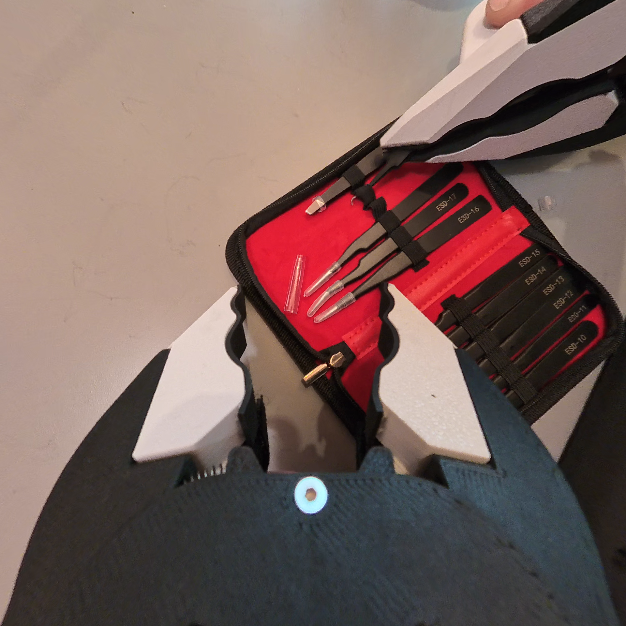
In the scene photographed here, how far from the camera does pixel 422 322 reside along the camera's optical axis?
0.102 m

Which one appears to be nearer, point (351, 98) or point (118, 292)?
point (118, 292)

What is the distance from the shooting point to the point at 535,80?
0.354ft

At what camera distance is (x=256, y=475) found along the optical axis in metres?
0.052

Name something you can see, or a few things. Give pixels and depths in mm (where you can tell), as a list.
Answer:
- pale table (101, 169): 157 mm
- loose clear tip cap (295, 283)
- open black zip case (244, 258): 143 mm

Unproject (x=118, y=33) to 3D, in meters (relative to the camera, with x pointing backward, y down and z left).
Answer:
(-0.169, -0.180, 0.125)

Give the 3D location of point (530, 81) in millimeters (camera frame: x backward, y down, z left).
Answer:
(-108, -95, -90)

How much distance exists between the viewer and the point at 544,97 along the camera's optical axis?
12.3cm

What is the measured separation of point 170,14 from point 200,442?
26.2cm

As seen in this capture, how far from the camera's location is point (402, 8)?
0.601ft

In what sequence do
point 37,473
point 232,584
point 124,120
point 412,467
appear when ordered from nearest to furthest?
point 232,584
point 412,467
point 37,473
point 124,120

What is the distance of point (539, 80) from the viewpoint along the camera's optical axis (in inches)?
4.25

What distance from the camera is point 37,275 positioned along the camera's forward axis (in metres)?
0.147

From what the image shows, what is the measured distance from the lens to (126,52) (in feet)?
0.550

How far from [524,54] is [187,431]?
17.1 centimetres

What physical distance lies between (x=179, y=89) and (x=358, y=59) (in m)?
0.119

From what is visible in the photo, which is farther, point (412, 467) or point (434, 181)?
point (434, 181)

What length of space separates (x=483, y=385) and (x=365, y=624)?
0.062 meters
